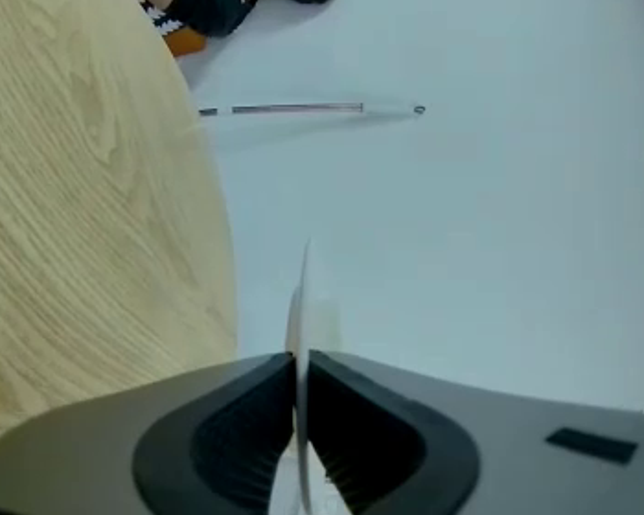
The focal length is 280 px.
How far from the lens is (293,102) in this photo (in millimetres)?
666

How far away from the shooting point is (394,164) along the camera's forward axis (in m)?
0.687

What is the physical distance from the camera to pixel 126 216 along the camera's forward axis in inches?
7.62

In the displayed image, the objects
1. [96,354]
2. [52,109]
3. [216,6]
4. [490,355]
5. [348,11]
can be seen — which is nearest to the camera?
[52,109]

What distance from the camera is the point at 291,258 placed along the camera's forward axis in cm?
74.5

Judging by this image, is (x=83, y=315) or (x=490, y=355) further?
(x=490, y=355)

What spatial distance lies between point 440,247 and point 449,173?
0.647ft

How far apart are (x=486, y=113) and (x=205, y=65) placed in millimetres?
820

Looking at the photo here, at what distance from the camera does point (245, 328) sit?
2.599 feet

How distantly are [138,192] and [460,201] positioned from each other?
728 millimetres

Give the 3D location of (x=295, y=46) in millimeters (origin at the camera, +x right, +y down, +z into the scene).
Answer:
(-66, -581, 635)

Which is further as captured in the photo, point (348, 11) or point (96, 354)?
point (348, 11)

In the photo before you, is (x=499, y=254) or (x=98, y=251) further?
(x=499, y=254)

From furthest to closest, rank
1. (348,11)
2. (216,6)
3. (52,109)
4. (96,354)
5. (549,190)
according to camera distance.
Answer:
(549,190) → (348,11) → (216,6) → (96,354) → (52,109)

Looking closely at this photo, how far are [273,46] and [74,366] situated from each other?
83.3 cm

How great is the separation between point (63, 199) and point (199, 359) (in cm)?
23.1

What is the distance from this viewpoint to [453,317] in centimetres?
75.7

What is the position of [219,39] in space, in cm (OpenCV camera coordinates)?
(-29.6, -64.0, 63.5)

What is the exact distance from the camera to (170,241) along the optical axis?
0.260 meters

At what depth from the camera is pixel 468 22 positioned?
1.948ft

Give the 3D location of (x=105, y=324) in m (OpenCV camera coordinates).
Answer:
(-0.152, 0.053, 0.166)

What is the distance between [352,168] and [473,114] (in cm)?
37.3

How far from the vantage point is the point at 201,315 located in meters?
0.317
